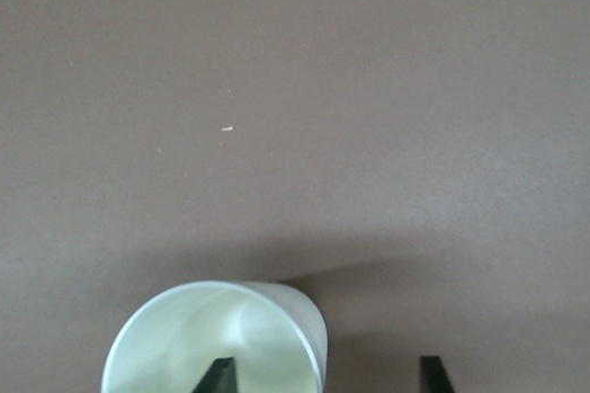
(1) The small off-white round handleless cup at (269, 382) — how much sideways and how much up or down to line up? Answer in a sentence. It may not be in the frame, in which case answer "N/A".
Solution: Adjust 3.0 cm to the left and 2.6 cm down.
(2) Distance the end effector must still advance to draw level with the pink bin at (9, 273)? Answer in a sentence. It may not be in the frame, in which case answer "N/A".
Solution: N/A
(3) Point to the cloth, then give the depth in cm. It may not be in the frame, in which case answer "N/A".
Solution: N/A
